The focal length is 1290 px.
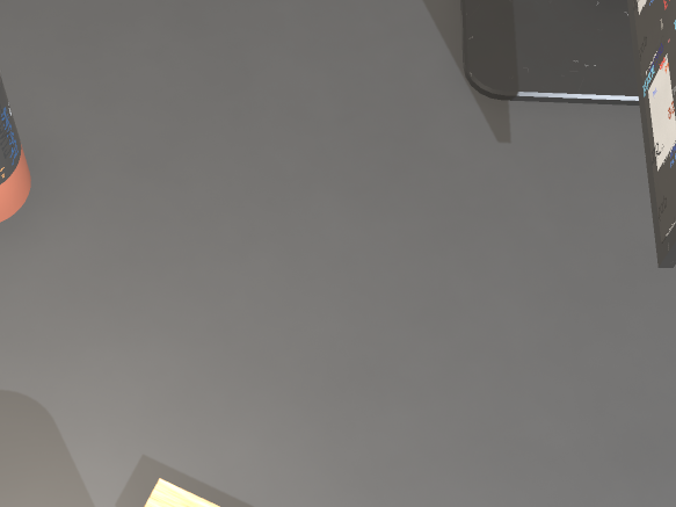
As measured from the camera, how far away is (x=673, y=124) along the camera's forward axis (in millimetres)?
671

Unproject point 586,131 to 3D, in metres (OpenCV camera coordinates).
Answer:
(0.165, -0.081, 0.857)

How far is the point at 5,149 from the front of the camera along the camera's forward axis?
0.75m

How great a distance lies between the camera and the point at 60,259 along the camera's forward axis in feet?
2.60

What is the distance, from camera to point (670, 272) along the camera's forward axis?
2.673 ft

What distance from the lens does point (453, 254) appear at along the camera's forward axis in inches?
31.91

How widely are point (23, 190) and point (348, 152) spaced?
0.21 meters

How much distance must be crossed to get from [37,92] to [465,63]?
0.28 metres

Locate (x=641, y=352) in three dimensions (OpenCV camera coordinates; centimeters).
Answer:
(18.6, 6.0, 78.9)

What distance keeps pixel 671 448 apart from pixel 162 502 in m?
0.30

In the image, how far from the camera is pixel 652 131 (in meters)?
0.71

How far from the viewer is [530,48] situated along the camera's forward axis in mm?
872

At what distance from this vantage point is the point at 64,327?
2.534 feet

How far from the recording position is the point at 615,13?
890mm

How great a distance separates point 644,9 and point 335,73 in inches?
8.71

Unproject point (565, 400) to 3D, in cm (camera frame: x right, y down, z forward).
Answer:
(13.6, 8.8, 77.2)
